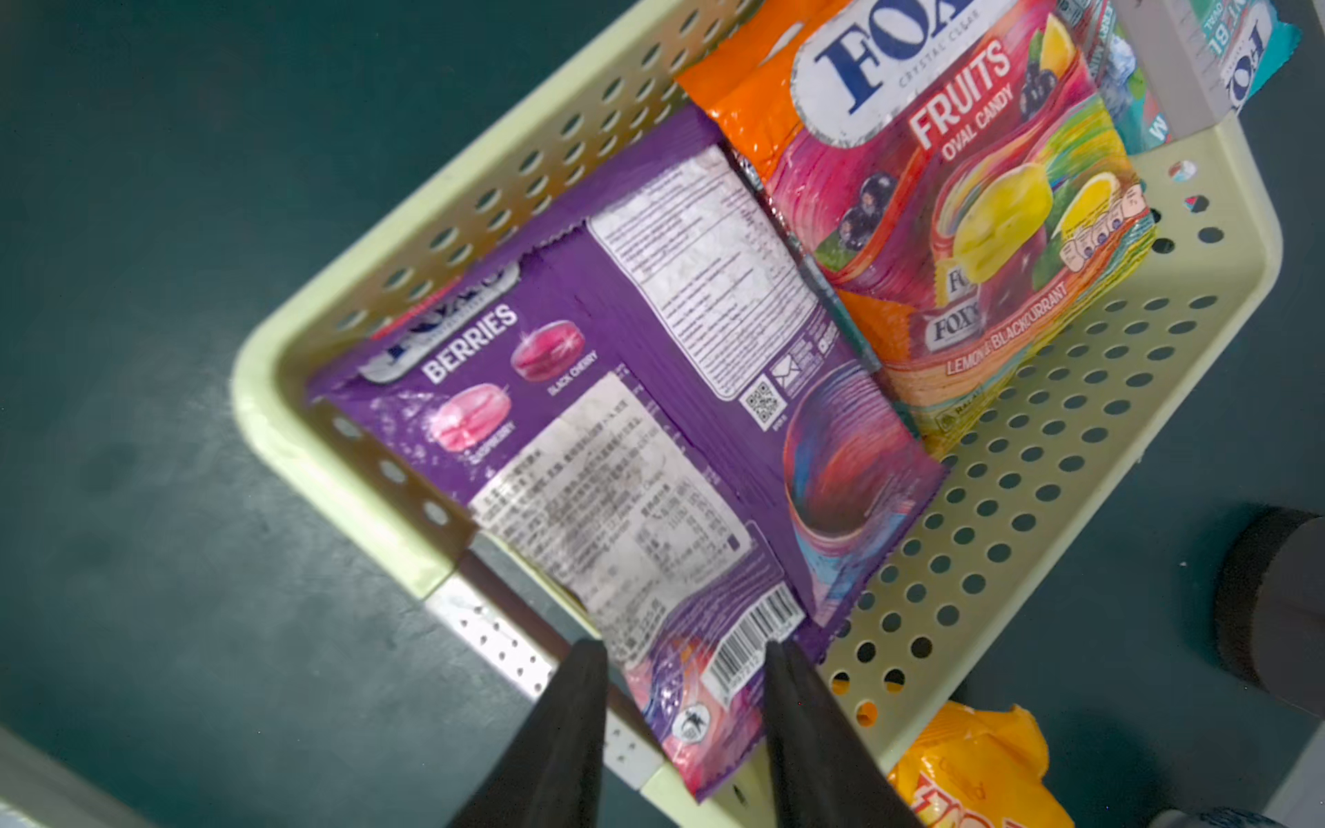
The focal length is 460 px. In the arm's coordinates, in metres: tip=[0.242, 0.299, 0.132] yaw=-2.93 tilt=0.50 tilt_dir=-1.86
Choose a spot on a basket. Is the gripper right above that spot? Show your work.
Basket: pixel (257, 401)
Going straight down, the gripper lands at: (643, 587)
Offset right in the picture ≈ -0.089 m
Offset up in the picture ≈ 0.051 m
Picture right, in the arm's axes = (cos(yaw), sin(yaw)) = (cos(-2.93), sin(-2.93)) = (-0.978, -0.210)
Picture up, in the arm's axes = (-sin(yaw), cos(yaw)) = (0.210, -0.978)
Move = offset right × picture right + offset up × picture up = -0.089 × (-0.978, -0.210) + 0.051 × (0.210, -0.978) = (0.098, -0.031) m
Goal = tip + move = (0.242, 0.299) + (0.098, -0.031) = (0.340, 0.268) m
Length of the move = √(0.098² + (-0.031)²) = 0.103 m
Lined up (within 0.02 m)? 0.103 ≥ 0.02, so no
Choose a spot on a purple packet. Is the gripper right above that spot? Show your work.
Purple packet: pixel (646, 401)
Going straight down, the gripper lands at: (643, 587)
Offset right in the picture ≈ 0.001 m
Offset up in the picture ≈ 0.050 m
Picture right, in the arm's axes = (cos(yaw), sin(yaw)) = (cos(-2.93), sin(-2.93)) = (-0.978, -0.210)
Picture up, in the arm's axes = (-sin(yaw), cos(yaw)) = (0.210, -0.978)
Move = offset right × picture right + offset up × picture up = 0.001 × (-0.978, -0.210) + 0.050 × (0.210, -0.978) = (0.010, -0.049) m
Goal = tip + move = (0.242, 0.299) + (0.010, -0.049) = (0.252, 0.250) m
Length of the move = √(0.010² + (-0.049)²) = 0.050 m
Lined up (within 0.02 m)? 0.050 ≥ 0.02, so no
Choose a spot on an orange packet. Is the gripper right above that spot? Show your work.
Orange packet: pixel (931, 178)
Going straight down, the gripper lands at: (643, 587)
Offset right in the picture ≈ 0.100 m
Offset up in the picture ≈ 0.123 m
Picture right, in the arm's axes = (cos(yaw), sin(yaw)) = (cos(-2.93), sin(-2.93)) = (-0.978, -0.210)
Picture up, in the arm's axes = (-sin(yaw), cos(yaw)) = (0.210, -0.978)
Move = offset right × picture right + offset up × picture up = 0.100 × (-0.978, -0.210) + 0.123 × (0.210, -0.978) = (-0.072, -0.141) m
Goal = tip + move = (0.242, 0.299) + (-0.072, -0.141) = (0.170, 0.158) m
Length of the move = √((-0.072)² + (-0.141)²) = 0.158 m
Lined up (within 0.02 m)? 0.158 ≥ 0.02, so no
